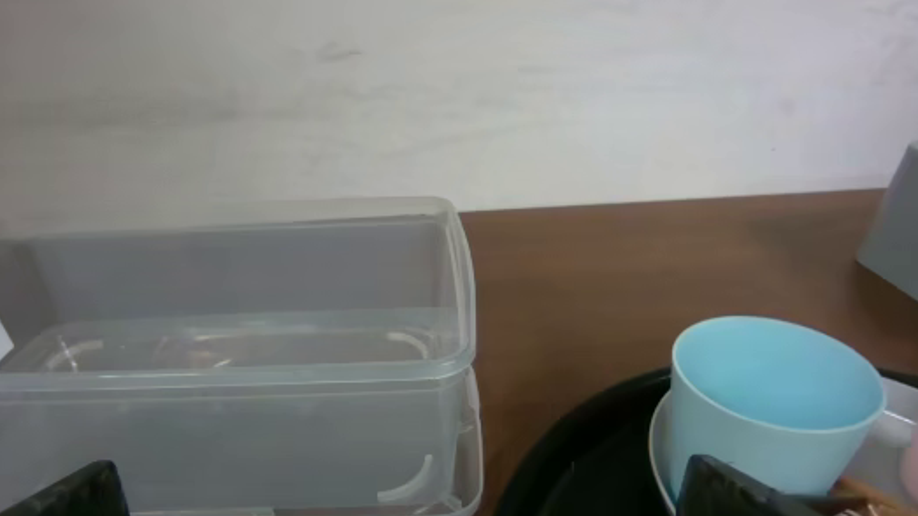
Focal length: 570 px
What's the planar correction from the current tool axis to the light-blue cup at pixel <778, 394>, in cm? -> 17.6 to the right, then 8.9 down
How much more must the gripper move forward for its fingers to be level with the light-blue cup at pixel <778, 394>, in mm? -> 147
